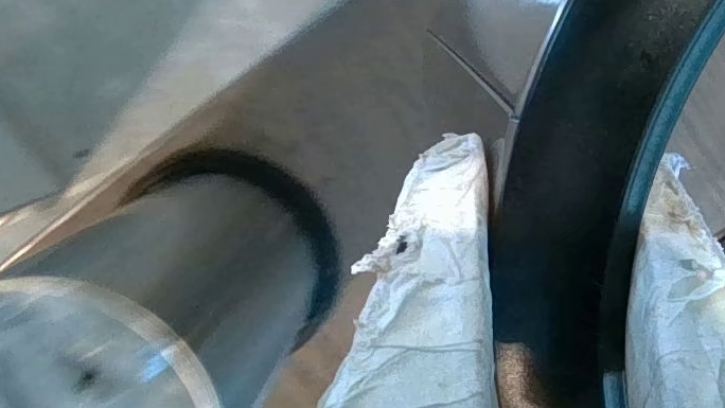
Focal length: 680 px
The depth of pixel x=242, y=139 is 74.7 centimetres.
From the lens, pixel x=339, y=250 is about 75.0 centimetres away.
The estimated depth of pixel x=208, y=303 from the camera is 49.4 centimetres.
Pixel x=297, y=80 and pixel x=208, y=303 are 30.6 centimetres apart.
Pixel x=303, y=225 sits 73.9 centimetres from the camera.
